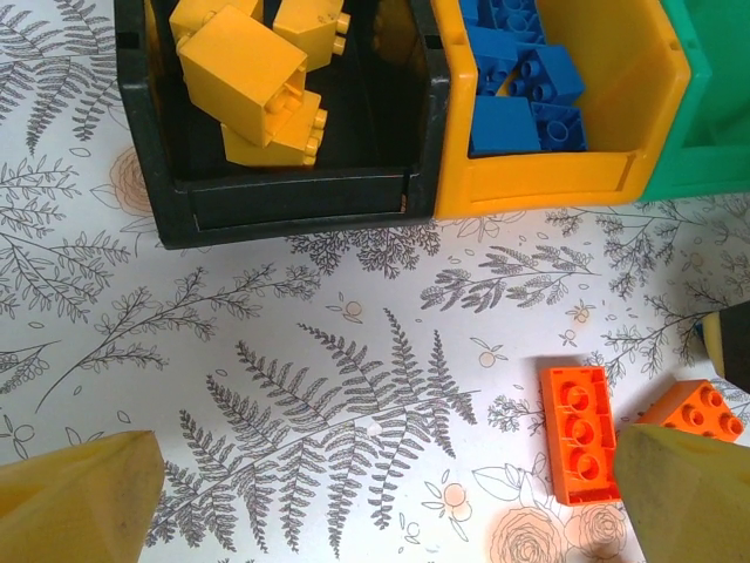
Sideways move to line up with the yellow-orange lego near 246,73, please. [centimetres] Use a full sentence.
To be in line with the yellow-orange lego near 246,73, the fingertips should slide 5.3 cm left.
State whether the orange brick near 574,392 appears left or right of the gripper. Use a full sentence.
For alignment with the orange brick near 574,392, the direction of travel is right.
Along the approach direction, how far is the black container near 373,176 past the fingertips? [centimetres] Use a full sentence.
Depth-wise, along the approach, the black container near 373,176 lies in front of the fingers by 12.9 cm.
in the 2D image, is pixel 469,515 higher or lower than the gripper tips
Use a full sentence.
In the 2D image, pixel 469,515 appears lower than the gripper tips.
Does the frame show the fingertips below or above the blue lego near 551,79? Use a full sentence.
In the frame, the fingertips are below the blue lego near 551,79.
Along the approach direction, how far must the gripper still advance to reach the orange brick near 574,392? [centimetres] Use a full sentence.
Moving straight along its axis, the tool tip reaches the level of the orange brick near 574,392 after 11.5 cm.
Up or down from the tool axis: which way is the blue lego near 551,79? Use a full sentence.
For pointing at the blue lego near 551,79, the required vertical shift in the gripper's frame is up.
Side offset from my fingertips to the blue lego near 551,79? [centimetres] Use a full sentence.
Relative to the jaws, the side-to-side position of the blue lego near 551,79 is 9.2 cm right.
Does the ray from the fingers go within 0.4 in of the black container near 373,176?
No.
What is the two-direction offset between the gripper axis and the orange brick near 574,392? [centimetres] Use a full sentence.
The alignment correction needed for the orange brick near 574,392 in gripper coordinates is 9.8 cm right and 8.0 cm down.
